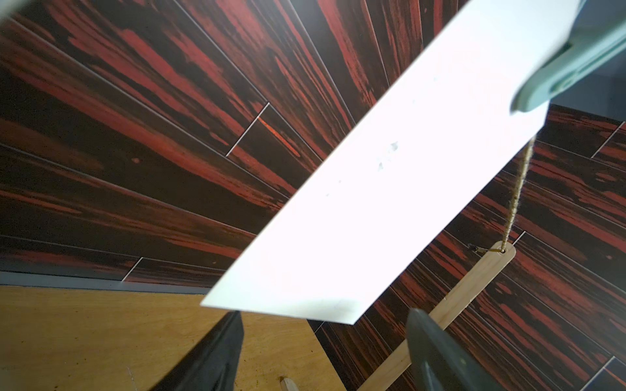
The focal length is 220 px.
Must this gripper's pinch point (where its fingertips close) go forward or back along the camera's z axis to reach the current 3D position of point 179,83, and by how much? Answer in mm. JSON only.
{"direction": "forward", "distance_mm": 172}

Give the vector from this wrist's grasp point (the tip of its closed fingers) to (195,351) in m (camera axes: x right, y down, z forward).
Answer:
(-0.037, -0.008, -0.030)

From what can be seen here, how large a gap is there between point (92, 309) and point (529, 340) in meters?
0.801

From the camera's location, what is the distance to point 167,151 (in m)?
0.302

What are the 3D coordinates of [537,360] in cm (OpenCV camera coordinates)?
(45.5, 32.0, 45.8)

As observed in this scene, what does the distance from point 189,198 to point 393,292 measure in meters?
0.563

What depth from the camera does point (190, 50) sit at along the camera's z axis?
25.7 centimetres

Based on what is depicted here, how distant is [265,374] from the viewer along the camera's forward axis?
0.426m

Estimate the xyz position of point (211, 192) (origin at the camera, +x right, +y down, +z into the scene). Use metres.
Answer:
(-0.189, -0.008, 0.379)

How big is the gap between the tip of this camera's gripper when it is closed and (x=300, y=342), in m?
0.573

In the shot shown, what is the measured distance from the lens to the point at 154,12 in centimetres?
22.4

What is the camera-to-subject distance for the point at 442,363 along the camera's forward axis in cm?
7.6

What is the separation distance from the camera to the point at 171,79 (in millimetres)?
261

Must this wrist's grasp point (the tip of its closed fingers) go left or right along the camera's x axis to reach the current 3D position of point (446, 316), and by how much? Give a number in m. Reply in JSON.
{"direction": "right", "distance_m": 0.189}

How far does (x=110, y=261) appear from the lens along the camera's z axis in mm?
350

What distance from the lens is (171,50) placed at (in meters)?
0.247

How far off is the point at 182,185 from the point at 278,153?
166 millimetres

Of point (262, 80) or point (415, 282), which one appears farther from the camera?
point (415, 282)

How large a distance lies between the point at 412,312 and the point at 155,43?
330 mm

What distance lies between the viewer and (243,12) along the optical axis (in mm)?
265

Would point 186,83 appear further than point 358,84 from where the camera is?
No

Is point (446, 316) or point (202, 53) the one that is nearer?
point (202, 53)

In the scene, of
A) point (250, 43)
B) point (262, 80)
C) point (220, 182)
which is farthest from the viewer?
point (220, 182)

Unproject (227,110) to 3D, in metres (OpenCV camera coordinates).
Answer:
(-0.135, -0.118, 0.318)

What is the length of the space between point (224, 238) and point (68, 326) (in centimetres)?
22.7

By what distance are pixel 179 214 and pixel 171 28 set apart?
24.9 cm

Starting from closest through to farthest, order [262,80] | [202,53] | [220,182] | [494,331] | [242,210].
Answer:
[202,53] < [262,80] < [220,182] < [242,210] < [494,331]
